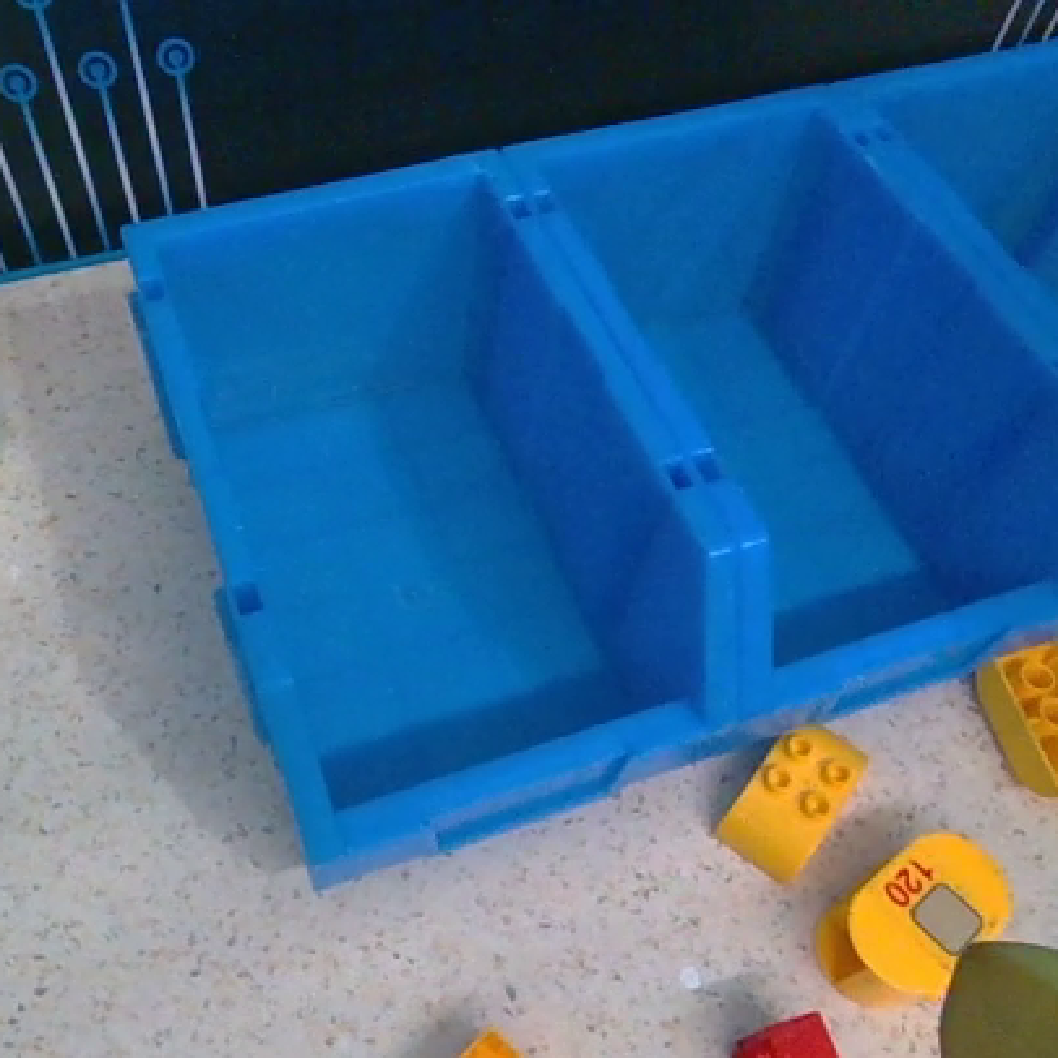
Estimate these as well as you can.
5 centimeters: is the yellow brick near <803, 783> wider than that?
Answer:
no
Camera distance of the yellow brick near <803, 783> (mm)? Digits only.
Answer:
373
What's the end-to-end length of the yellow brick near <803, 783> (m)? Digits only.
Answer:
0.058
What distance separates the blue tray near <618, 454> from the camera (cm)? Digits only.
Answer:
35.0
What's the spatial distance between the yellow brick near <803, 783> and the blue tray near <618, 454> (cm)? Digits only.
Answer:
14.0
